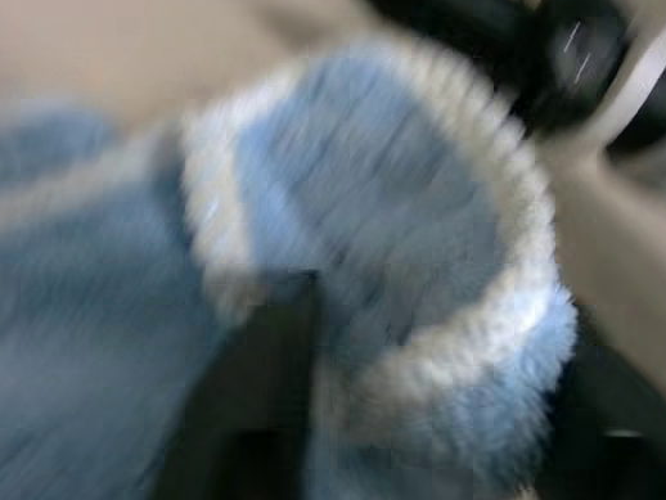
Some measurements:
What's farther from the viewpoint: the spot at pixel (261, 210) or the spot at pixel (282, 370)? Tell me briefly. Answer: It would be the spot at pixel (261, 210).
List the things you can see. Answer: Blue and cream cloth, dark gripper fingers, black objects
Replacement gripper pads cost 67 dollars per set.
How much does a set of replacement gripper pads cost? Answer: A set costs 67 dollars.
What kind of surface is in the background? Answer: It is a plain beige surface, too blurry to identify.
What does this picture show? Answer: A blurry close-up of a fluffy blue cloth with cream-coloured bands, with dark gripper parts in front of it.
